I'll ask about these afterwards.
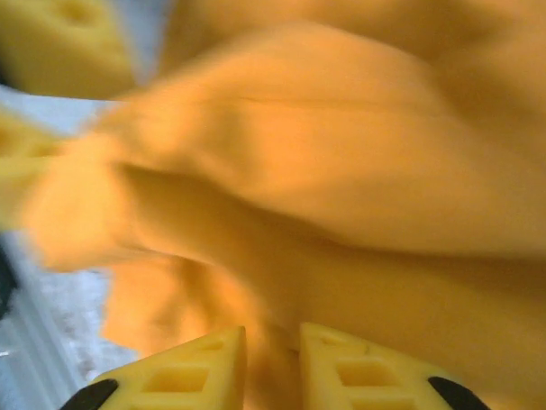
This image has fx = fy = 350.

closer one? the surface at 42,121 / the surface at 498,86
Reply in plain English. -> The surface at 498,86 is the nearer one.
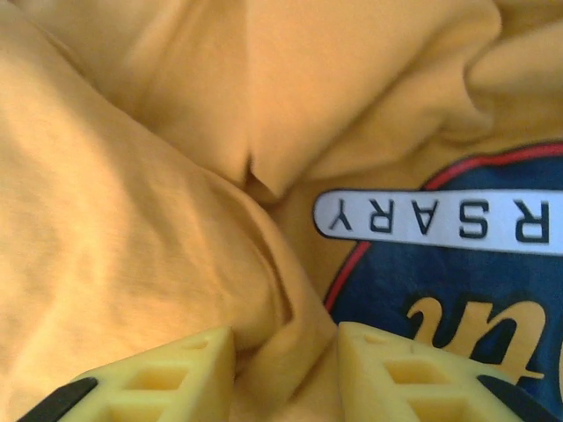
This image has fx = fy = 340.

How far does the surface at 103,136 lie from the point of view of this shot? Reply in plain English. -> Estimated at 0.090 metres.
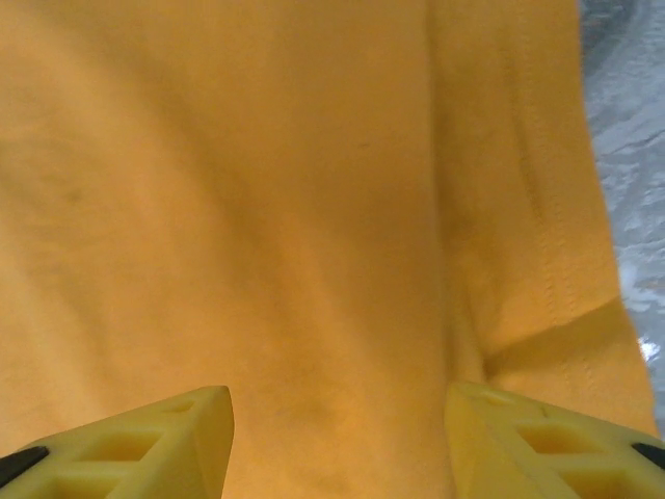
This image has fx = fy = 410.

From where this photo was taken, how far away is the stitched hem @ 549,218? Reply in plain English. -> I'd say 0.135 metres.
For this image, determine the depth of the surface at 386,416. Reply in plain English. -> Maybe 0.158 metres.
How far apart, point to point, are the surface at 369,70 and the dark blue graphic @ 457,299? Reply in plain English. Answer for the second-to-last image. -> roughly 0.072 metres
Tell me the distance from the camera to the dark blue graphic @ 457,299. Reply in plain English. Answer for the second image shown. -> About 0.104 metres from the camera.
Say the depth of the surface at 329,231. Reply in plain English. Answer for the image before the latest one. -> Approximately 0.128 metres.
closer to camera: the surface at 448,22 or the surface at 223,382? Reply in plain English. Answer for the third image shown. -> The closer one is the surface at 448,22.
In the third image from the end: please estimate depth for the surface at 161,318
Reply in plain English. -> Estimated at 0.184 metres.
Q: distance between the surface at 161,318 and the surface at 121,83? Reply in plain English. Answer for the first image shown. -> Looks like 0.119 metres.
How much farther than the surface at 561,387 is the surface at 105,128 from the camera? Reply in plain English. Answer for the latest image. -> I'd say 0.032 metres.
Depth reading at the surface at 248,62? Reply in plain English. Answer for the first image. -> Close to 0.076 metres.
